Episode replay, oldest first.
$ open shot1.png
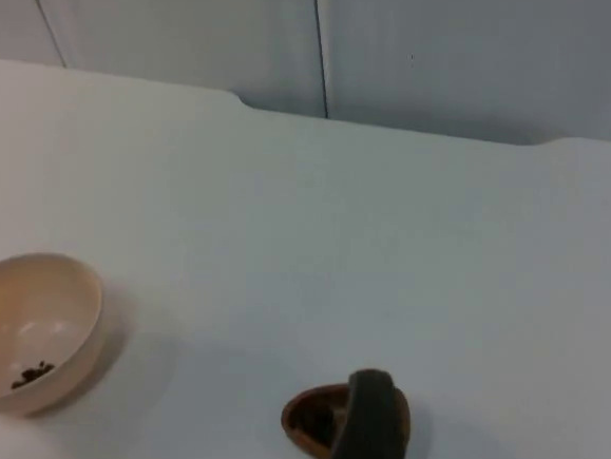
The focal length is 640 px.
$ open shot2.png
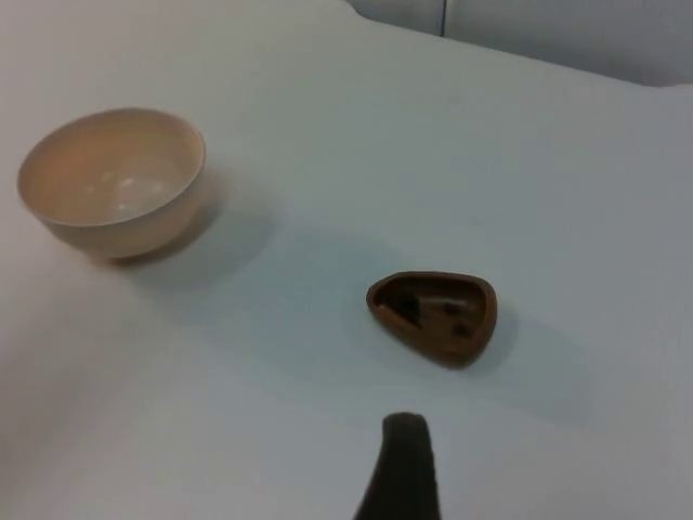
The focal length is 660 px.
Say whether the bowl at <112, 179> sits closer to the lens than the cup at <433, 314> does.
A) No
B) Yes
A) No

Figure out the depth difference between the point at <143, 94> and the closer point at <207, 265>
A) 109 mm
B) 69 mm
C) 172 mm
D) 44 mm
C) 172 mm

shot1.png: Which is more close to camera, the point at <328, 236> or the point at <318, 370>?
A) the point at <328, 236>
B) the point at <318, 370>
B) the point at <318, 370>

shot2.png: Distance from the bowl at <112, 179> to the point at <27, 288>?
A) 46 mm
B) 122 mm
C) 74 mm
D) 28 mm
B) 122 mm

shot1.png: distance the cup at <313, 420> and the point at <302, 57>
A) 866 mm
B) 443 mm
B) 443 mm

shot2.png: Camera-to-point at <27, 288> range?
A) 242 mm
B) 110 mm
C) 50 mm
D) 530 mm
D) 530 mm

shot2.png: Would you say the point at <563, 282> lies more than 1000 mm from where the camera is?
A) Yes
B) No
B) No

